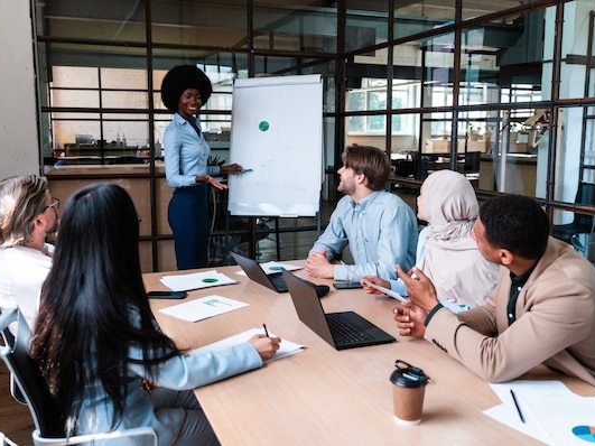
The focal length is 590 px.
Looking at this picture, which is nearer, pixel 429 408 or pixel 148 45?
pixel 429 408

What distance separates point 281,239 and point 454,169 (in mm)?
1875

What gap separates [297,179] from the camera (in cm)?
434

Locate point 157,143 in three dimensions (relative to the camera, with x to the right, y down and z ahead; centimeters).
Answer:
(-105, -59, 449)

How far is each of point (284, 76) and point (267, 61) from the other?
387mm

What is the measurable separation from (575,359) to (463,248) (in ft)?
2.56

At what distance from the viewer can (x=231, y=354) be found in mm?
1589

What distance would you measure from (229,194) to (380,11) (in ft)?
5.69

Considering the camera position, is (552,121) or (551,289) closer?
(551,289)

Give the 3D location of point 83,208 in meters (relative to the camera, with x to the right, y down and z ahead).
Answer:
(-0.50, -0.03, 1.40)

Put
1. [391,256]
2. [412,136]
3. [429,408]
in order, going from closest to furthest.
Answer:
[429,408] → [391,256] → [412,136]

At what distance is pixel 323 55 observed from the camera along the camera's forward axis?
15.9ft

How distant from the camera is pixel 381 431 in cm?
126

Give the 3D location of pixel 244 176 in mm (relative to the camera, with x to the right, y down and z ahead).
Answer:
(-389, -344, 4404)

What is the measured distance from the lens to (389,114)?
13.8ft

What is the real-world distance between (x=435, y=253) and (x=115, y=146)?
2866 millimetres

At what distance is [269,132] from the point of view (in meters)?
4.35

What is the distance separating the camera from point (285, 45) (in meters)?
4.74

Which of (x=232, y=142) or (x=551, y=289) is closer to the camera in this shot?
(x=551, y=289)

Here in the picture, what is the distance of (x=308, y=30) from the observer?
481 cm

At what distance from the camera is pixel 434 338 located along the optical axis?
5.47ft

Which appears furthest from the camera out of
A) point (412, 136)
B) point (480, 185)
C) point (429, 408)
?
point (412, 136)

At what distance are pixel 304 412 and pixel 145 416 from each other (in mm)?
477
